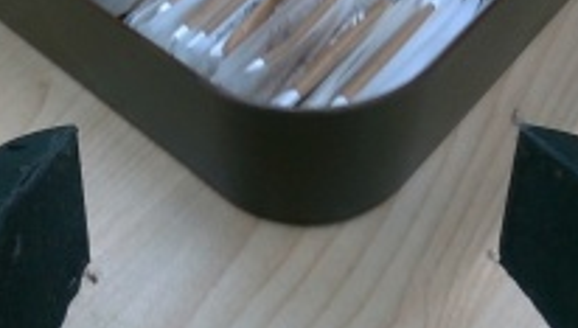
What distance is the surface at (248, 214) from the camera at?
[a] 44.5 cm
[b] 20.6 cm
b
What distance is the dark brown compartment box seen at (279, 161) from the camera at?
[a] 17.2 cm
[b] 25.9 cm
a
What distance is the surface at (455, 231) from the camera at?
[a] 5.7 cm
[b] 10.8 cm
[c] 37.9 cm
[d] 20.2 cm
d
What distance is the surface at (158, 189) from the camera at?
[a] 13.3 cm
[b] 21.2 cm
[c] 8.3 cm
b
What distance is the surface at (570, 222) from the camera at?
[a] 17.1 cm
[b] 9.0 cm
b
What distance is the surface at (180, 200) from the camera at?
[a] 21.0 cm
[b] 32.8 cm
a
